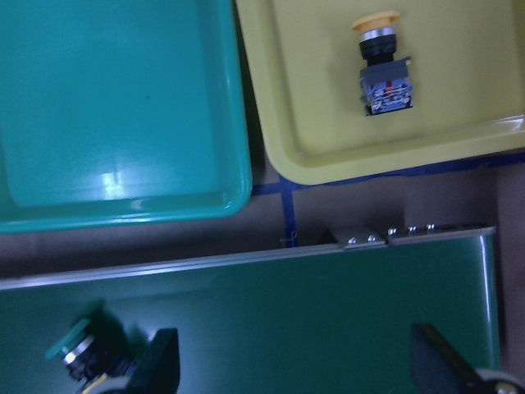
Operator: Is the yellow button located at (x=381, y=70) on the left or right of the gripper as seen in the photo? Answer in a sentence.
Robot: To bring the tool in line with the yellow button located at (x=381, y=70), nudge it right.
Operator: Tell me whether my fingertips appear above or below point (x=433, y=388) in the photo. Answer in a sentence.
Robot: The fingertips appear above point (x=433, y=388) in the photo.
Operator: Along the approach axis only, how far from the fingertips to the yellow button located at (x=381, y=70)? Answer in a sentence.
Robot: Looking down the gripper's axis, the fingertips are behind the yellow button located at (x=381, y=70) by 155 mm.
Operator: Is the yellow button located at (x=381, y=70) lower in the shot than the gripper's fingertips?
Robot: No.
